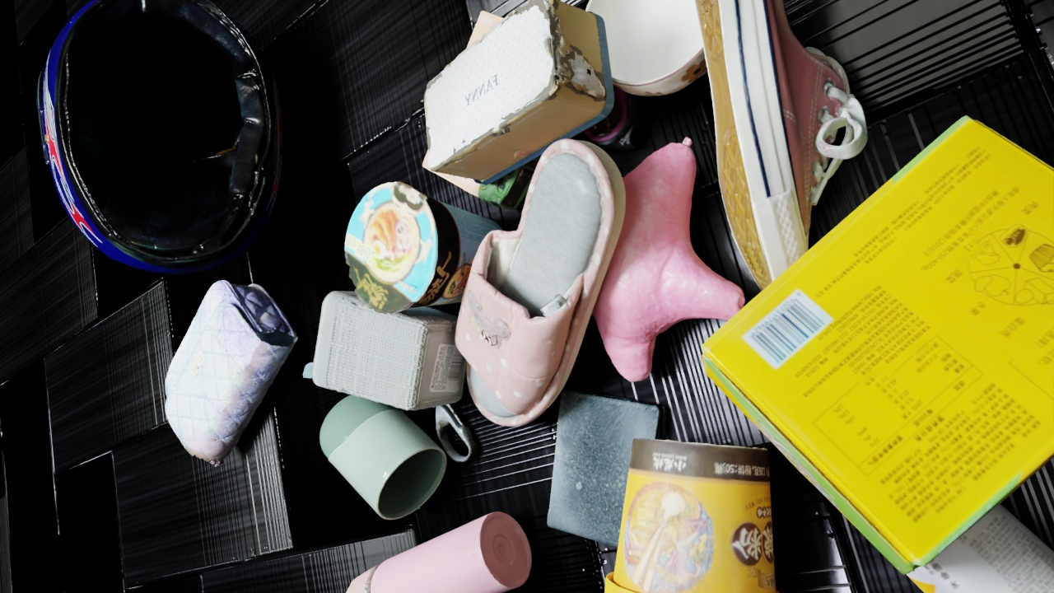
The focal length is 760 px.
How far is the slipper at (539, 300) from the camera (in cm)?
58.5
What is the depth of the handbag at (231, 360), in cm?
89.6
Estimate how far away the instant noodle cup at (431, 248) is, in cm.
66.8
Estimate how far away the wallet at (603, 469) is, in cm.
61.7
